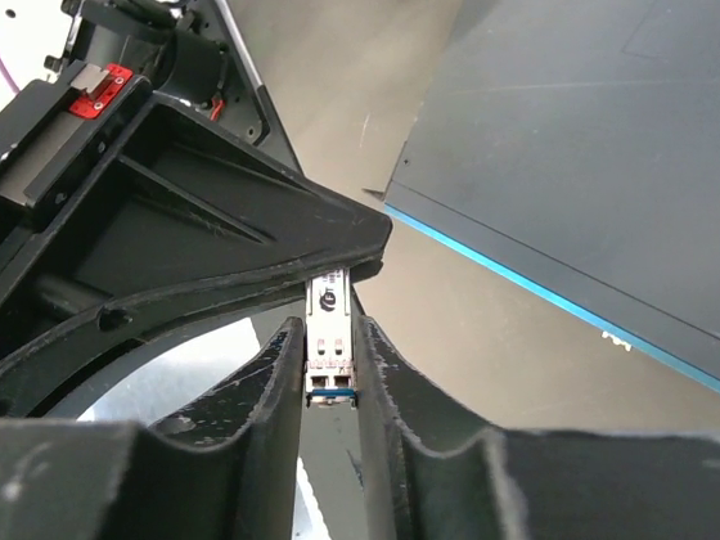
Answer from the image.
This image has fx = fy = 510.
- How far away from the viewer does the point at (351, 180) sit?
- 39.8 centimeters
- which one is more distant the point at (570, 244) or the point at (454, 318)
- The point at (454, 318)
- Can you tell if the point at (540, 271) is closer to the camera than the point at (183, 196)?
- No
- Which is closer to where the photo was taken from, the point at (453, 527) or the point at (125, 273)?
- The point at (453, 527)
